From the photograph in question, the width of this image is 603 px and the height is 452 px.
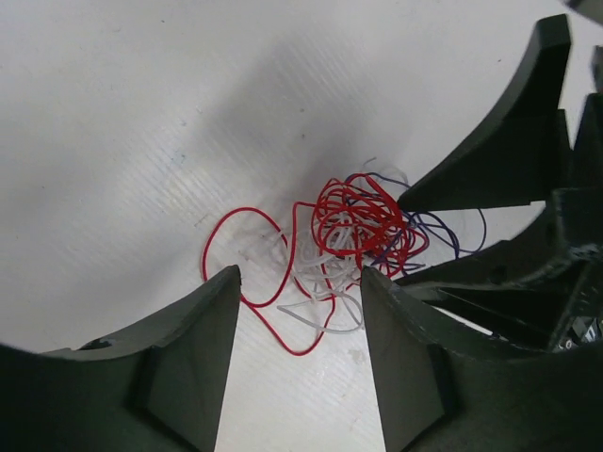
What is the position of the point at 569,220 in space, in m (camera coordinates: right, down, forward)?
(0.075, -0.003, 0.103)

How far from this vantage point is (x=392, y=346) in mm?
100

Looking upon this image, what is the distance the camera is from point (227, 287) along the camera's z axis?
0.13 metres

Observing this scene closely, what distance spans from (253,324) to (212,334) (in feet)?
0.42

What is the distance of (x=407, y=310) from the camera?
97mm

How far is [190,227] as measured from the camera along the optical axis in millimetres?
210

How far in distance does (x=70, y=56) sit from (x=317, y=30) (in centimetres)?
14.4

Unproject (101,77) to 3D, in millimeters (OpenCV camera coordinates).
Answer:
(-102, -78, 184)

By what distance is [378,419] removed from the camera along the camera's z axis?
11.31 inches

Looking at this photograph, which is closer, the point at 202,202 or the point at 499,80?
the point at 202,202

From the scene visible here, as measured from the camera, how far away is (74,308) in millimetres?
186

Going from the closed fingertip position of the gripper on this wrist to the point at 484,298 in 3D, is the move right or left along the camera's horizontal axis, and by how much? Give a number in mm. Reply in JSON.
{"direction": "right", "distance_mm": 83}

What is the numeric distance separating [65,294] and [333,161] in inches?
6.83

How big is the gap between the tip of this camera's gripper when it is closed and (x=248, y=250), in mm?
84

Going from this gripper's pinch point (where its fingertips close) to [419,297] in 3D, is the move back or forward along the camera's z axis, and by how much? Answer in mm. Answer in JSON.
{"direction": "forward", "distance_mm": 41}

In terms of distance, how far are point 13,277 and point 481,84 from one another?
1.167 ft

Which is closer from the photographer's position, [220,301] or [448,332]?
[448,332]

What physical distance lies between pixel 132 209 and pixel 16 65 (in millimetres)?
81

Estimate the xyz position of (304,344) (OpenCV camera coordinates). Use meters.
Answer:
(0.001, 0.076, 0.250)

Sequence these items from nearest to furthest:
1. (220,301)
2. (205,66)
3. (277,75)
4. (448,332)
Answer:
(448,332)
(220,301)
(205,66)
(277,75)

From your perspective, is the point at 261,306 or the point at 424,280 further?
the point at 261,306

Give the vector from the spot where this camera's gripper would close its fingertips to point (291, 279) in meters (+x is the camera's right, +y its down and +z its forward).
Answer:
(-0.006, 0.014, 0.093)

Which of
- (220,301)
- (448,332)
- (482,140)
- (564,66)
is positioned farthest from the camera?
(482,140)

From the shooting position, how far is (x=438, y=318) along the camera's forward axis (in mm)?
91

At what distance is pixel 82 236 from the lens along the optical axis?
18.5cm

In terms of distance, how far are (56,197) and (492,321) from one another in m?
0.22

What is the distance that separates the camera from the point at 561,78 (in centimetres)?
14.6
